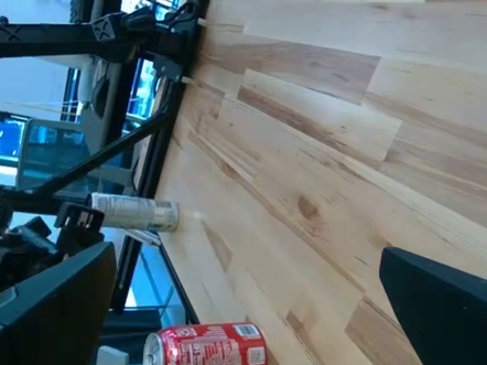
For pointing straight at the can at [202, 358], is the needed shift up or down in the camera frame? Down.
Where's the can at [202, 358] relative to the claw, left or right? Left.
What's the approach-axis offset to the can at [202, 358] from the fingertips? 6.8 inches.
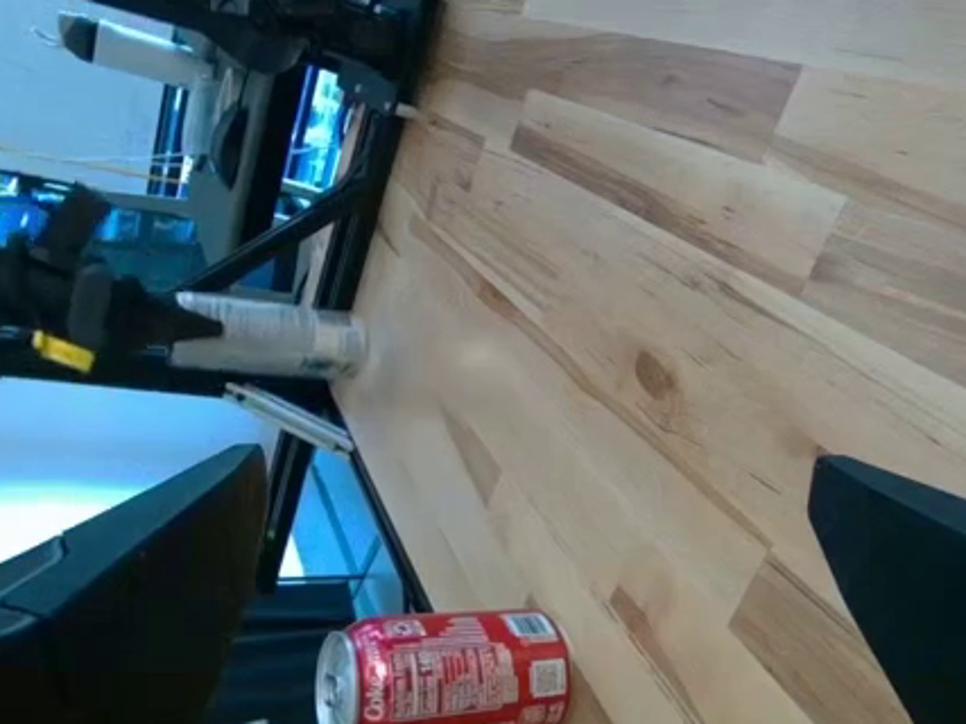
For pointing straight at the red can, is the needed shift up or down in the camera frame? Down.
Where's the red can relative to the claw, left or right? Left.
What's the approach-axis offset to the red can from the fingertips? 6.9 inches.
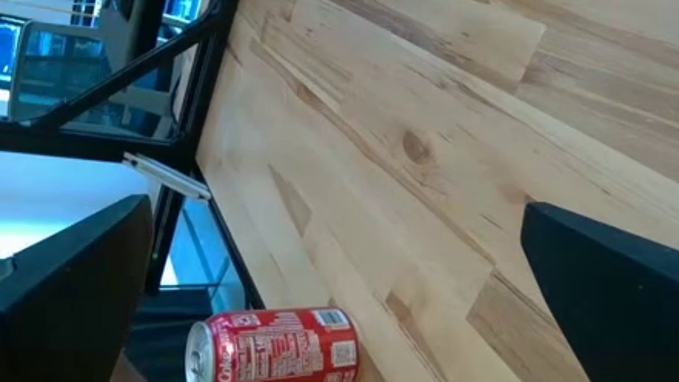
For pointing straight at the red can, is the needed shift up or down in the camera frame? Down.
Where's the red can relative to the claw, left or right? Left.
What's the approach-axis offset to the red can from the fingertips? 6.9 inches.
